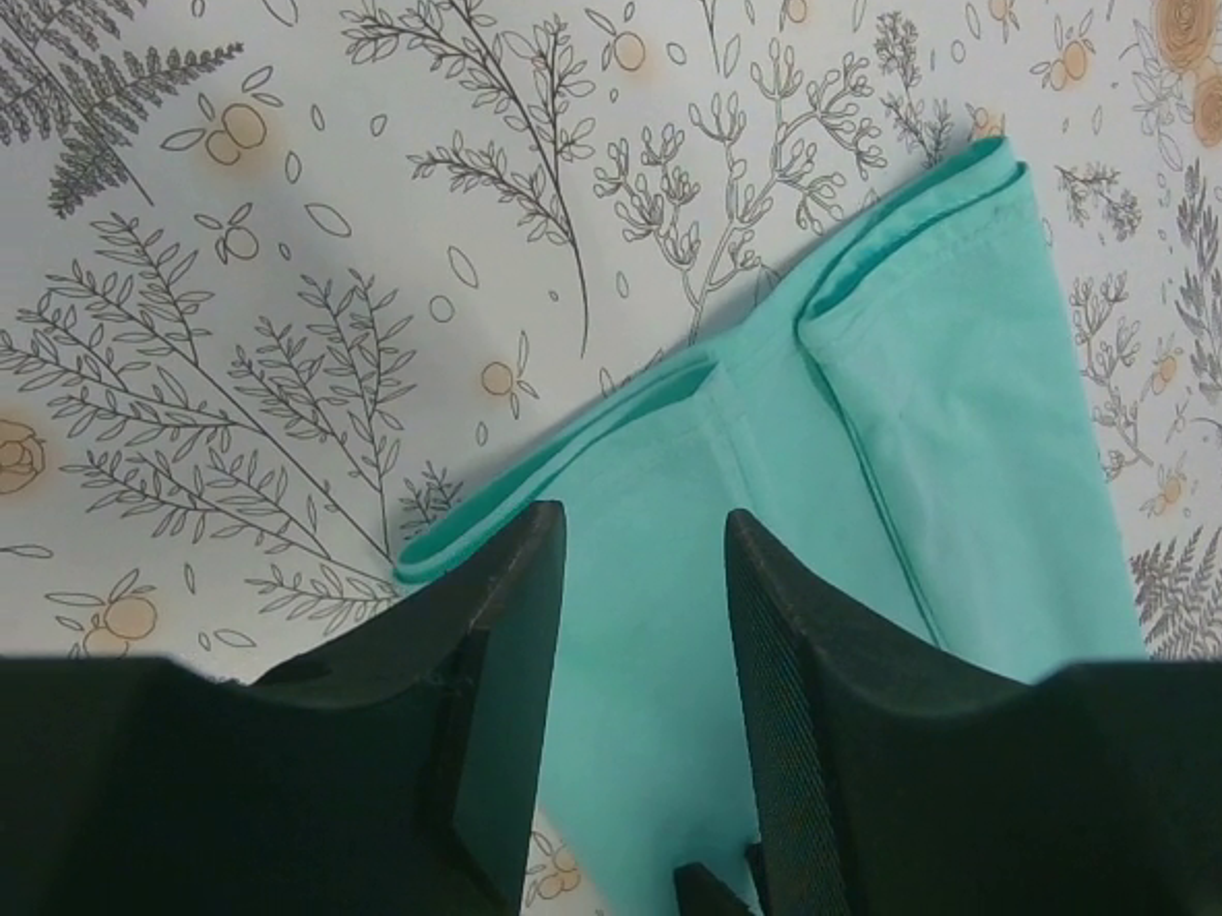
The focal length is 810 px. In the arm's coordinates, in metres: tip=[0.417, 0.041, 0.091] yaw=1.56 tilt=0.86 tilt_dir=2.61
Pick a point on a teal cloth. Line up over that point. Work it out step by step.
Teal cloth: pixel (894, 410)
Where the gripper would land: (503, 458)
Gap right in the image ≈ 0.132 m
Gap up in the image ≈ 0.005 m
Image right, in the arm's axes = (cos(yaw), sin(yaw)) = (cos(1.56), sin(1.56)) = (0.011, 1.000)
Image up, in the arm's axes = (-sin(yaw), cos(yaw)) = (-1.000, 0.011)
Move = gap right · image right + gap up · image up = 0.132 · (0.011, 1.000) + 0.005 · (-1.000, 0.011) = (-0.004, 0.132) m
Goal = tip + move = (0.417, 0.041) + (-0.004, 0.132) = (0.413, 0.173) m
Distance to move = √((-0.004)² + 0.132²) = 0.132 m
Lined up to begin with (within 0.02 m)? 0.132 ≥ 0.02, so no
